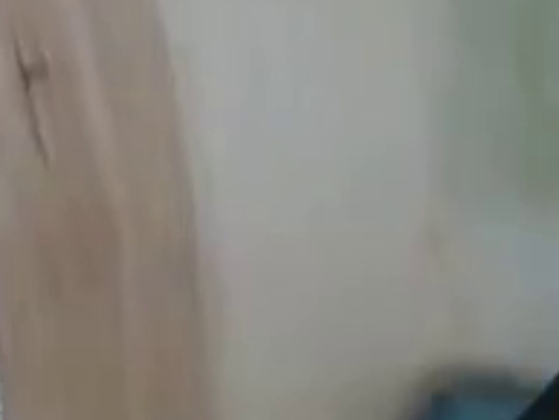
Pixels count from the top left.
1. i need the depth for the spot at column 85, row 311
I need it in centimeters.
Approx. 19.2 cm
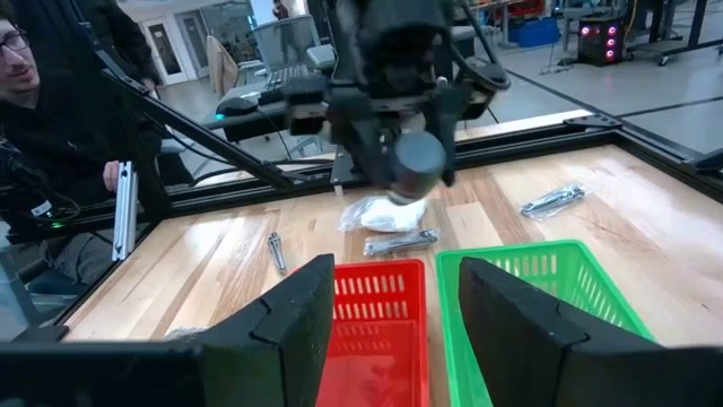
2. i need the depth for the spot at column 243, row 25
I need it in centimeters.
Approx. 397.9 cm
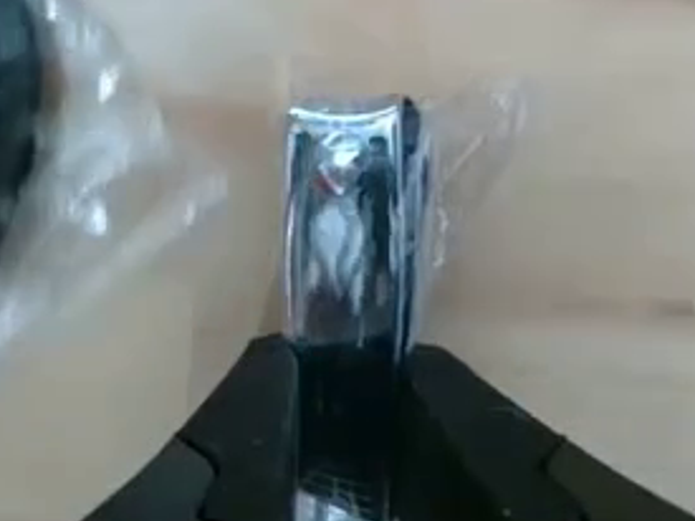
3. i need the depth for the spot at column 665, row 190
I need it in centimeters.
Approx. 11.1 cm
